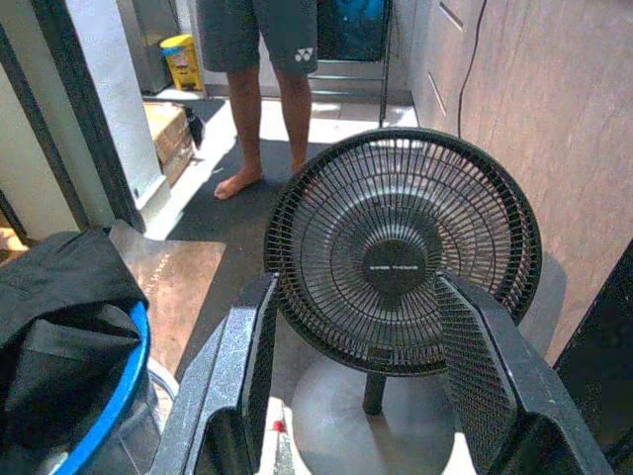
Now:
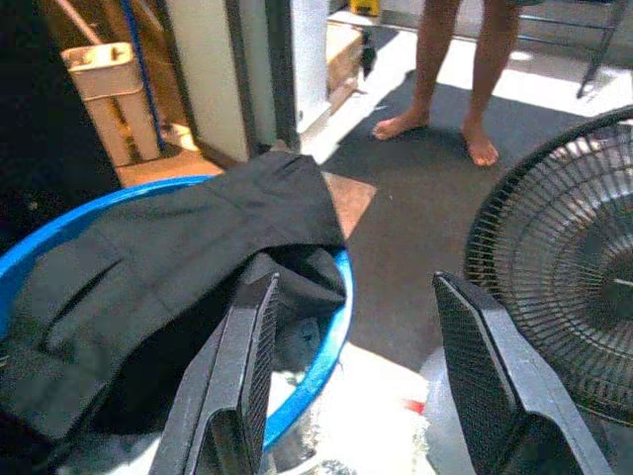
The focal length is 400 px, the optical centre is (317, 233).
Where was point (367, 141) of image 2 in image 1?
[210, 202]
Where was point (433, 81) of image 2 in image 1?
[256, 139]
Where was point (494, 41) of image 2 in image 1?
[293, 97]
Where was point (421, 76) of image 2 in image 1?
[243, 137]
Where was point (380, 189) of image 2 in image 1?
[229, 244]
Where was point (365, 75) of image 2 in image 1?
[197, 144]
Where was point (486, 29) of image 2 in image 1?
[283, 89]
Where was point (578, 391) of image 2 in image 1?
[385, 363]
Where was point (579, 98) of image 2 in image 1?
hidden
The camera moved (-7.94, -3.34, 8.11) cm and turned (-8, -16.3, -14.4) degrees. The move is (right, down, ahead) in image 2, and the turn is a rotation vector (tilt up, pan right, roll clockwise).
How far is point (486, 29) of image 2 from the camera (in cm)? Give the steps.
Match in image 1: (283, 89)
Lens distortion: small
With the camera's turn undone = (283, 89) rotated by (8, 16.3, 14.4) degrees = (447, 27)
Disparity in x = 447 - 486 = -39 px
Pixels from centre = 447 - 317 = 130 px
Depth = (focal length * move right - pixels from centre * move ahead) / disparity = (400 * (-7.94) - 130 * 8.11) / (-39) = (-3176 - 1054.3) / (-39) = -4230.3 / (-39) = 108.5 cm
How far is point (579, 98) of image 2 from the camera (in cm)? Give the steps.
Match in image 1: hidden, so can't triangulate
Depth: about 146.6 cm
